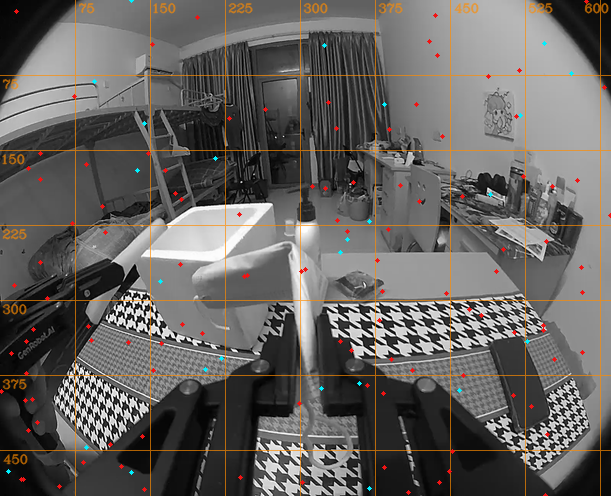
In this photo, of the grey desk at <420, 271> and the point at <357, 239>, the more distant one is the point at <357, 239>.
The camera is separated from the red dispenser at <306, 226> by 0.34 m.
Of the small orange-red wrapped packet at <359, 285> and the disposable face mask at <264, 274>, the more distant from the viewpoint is the small orange-red wrapped packet.
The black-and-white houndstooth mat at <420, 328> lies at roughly 0.33 m from the camera.
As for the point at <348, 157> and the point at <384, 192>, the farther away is the point at <348, 157>.
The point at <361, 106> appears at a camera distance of 2.98 m.
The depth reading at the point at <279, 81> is 2.99 m.
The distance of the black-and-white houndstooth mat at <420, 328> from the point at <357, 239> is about 1.93 m.
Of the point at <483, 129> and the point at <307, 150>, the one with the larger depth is the point at <307, 150>.
